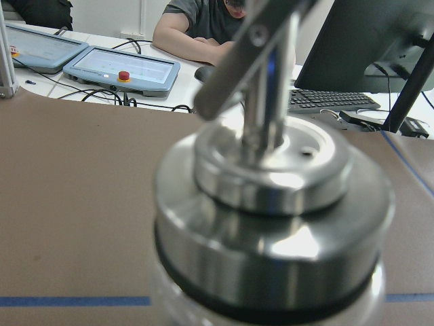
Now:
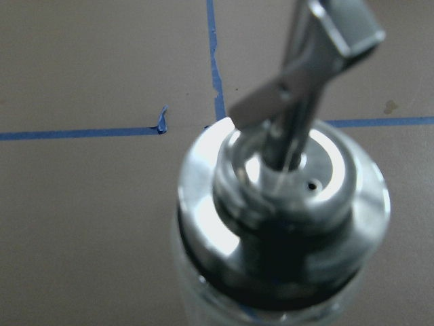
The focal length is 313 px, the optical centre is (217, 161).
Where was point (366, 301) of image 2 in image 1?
out of view
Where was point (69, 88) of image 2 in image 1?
[101, 245]
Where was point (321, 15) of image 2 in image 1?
out of view
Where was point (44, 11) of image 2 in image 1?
[74, 154]
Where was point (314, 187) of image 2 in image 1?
moved
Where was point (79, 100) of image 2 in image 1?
[110, 261]
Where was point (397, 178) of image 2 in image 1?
out of view
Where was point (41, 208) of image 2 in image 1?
out of view
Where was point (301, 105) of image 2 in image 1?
on the gripper
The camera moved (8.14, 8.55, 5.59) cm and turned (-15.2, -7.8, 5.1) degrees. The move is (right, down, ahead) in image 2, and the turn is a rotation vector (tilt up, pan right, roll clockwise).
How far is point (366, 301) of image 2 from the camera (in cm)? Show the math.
In image 1: out of view, so can't triangulate
Depth ≈ 21.8 cm
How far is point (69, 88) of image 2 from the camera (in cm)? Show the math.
In image 1: (101, 245)
Lens distortion: small
Without the rotation = (101, 245) rotated by (15.2, 7.8, -5.1) degrees = (155, 166)
Shift in x = 155 - 69 = 86 px
Pixels from centre = 155 - 217 = -62 px
Depth = (focal length * move right - pixels from centre * move ahead) / shift = (313 * 8.14 - (-62) * 5.59) / 86 = (2547.82 - (-346.58)) / 86 = 2894.4 / 86 = 33.7 cm
